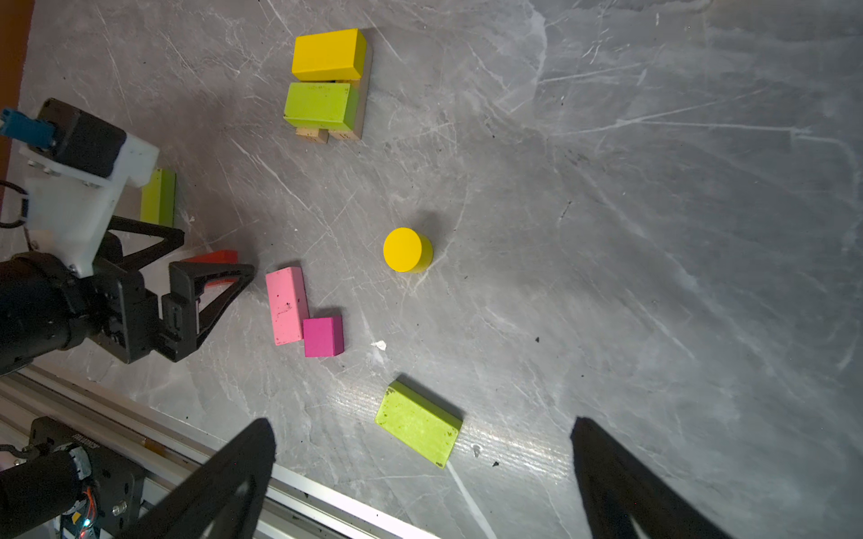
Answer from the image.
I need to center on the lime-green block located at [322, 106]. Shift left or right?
left

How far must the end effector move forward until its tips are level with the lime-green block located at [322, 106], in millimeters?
around 210 mm

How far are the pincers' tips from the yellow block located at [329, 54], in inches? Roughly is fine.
around 11 in

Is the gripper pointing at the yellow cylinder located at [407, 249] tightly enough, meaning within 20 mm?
yes

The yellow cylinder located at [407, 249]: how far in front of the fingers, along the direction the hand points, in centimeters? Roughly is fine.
around 13 cm

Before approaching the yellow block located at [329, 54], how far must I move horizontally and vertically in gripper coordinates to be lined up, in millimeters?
71 mm left, 118 mm up

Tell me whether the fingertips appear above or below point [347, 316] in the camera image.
below

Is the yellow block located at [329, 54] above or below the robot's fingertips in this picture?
above

